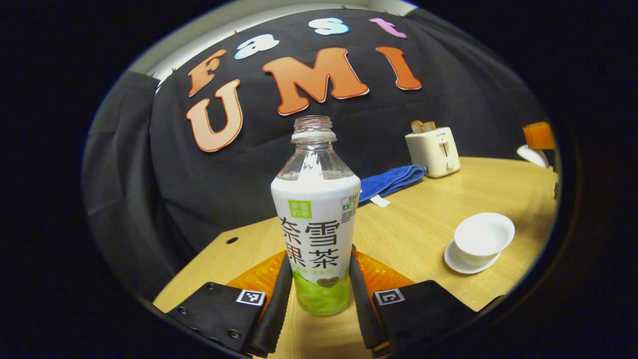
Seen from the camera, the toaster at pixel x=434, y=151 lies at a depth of 379 millimetres.
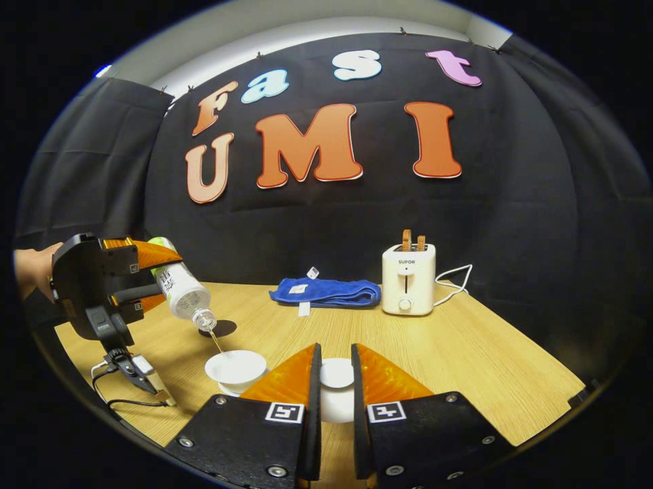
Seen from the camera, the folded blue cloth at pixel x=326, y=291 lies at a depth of 589 millimetres.
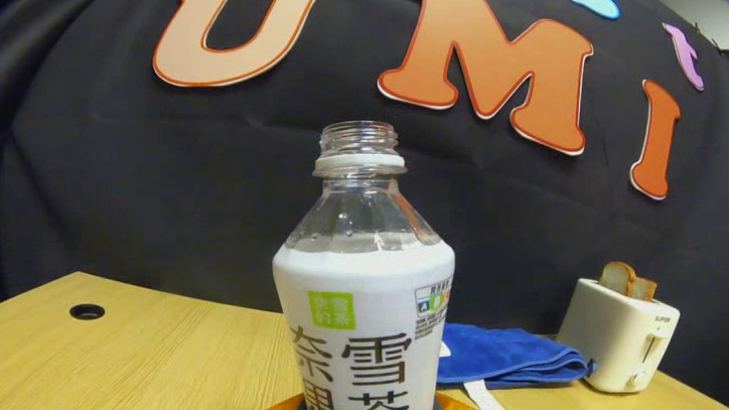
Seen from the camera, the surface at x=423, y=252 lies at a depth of 86 millimetres.
